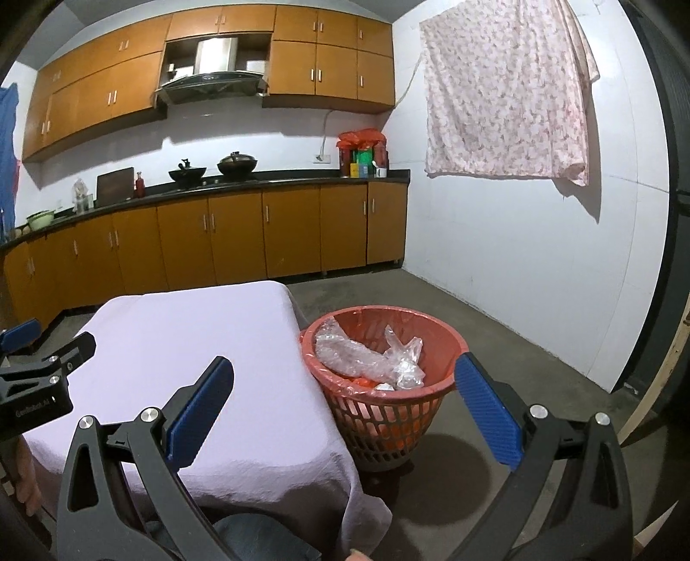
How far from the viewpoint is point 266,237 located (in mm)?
1770

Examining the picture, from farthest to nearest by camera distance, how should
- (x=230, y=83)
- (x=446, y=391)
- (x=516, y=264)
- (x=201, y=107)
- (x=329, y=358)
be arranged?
(x=201, y=107), (x=230, y=83), (x=516, y=264), (x=329, y=358), (x=446, y=391)

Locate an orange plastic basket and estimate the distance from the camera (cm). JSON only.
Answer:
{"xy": [388, 414], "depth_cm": 33.9}

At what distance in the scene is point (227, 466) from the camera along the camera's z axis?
0.666 ft

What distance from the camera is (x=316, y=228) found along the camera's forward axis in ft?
6.20

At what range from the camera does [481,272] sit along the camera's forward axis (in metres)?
1.49

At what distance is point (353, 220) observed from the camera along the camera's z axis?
197.6cm

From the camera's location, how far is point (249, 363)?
0.37 metres

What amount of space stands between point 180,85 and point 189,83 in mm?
70

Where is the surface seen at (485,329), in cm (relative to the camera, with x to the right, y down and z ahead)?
(79.0, 27.9, 133.9)

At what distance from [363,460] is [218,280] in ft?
5.40

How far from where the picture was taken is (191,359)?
36.4cm

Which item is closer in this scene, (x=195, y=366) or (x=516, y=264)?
(x=195, y=366)

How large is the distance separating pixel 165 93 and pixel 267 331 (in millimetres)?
2065

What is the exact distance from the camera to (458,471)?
1.888 feet

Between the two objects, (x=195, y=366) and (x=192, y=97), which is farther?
(x=192, y=97)

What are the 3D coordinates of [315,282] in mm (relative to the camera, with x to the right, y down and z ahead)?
(-229, 12, 2009)

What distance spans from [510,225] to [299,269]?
1448mm
